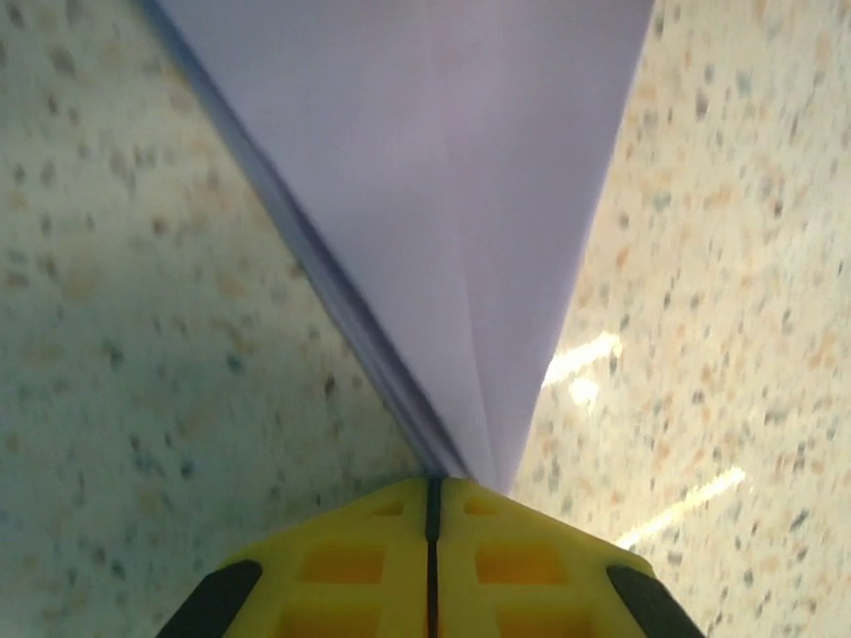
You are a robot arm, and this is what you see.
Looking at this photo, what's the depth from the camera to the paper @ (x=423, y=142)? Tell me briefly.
Approximately 8.2 centimetres.
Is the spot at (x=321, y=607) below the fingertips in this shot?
Yes.
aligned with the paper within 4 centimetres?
No.
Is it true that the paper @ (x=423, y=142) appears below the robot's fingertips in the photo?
No.
